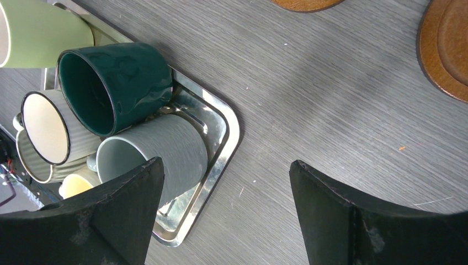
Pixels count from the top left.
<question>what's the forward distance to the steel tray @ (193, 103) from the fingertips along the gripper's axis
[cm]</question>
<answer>13.1</answer>
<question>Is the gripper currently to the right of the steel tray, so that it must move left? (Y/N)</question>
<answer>Y.</answer>
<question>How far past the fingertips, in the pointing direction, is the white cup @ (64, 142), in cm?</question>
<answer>8.1</answer>
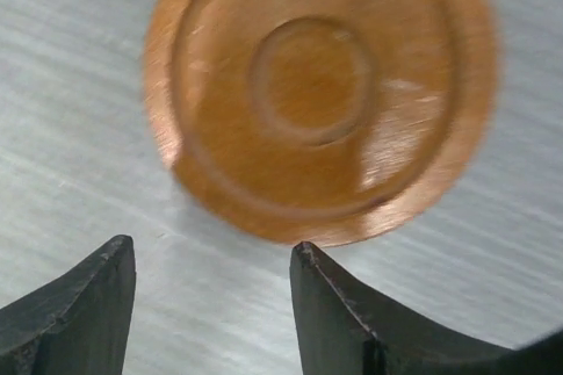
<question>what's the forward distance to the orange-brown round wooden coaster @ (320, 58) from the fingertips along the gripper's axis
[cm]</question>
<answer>5.2</answer>
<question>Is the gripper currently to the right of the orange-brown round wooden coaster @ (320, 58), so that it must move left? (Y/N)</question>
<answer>N.</answer>
